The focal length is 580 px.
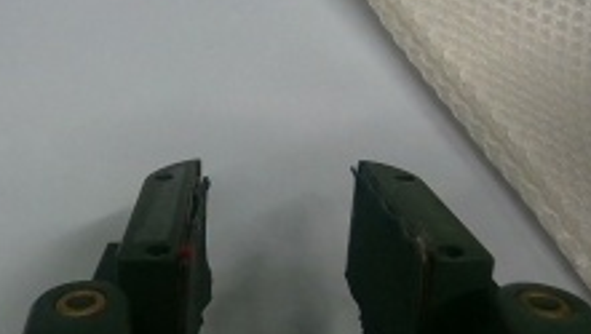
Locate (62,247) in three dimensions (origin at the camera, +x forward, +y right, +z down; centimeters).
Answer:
(11.9, -5.0, 1.7)

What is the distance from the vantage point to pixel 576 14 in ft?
0.56

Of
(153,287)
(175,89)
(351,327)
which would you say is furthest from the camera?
(175,89)

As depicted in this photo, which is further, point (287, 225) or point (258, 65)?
point (258, 65)

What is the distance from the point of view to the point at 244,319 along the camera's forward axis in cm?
11.8

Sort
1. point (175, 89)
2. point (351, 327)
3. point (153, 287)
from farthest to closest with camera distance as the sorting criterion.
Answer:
point (175, 89) > point (351, 327) > point (153, 287)

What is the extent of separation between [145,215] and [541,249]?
9.4 centimetres

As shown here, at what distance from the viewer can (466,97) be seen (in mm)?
150

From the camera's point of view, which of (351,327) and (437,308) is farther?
(351,327)

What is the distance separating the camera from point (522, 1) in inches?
6.65

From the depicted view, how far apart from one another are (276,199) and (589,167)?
7.6 centimetres

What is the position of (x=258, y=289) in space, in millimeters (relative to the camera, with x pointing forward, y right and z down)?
(121, -8, 26)

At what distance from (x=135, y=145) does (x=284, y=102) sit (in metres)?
0.04

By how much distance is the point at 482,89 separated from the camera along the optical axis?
0.15m

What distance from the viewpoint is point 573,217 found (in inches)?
5.52

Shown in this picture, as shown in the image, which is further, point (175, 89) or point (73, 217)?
point (175, 89)

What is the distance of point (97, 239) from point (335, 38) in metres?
0.08

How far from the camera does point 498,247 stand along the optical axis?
13.5 cm

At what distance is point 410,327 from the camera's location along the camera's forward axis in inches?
3.04

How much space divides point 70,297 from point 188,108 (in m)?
0.08

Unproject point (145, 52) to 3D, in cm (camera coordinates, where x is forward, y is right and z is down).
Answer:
(14.7, -3.9, -2.9)

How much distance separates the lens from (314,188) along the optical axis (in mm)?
135
